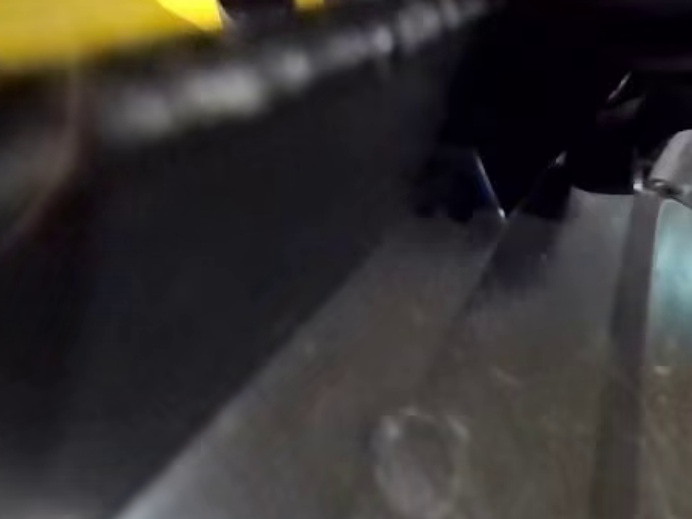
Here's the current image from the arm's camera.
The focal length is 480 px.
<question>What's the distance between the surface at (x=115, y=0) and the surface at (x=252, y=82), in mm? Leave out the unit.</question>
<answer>58</answer>
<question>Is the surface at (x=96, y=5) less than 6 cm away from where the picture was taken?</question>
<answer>No</answer>
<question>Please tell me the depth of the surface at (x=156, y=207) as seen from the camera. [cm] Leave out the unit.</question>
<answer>8.3</answer>
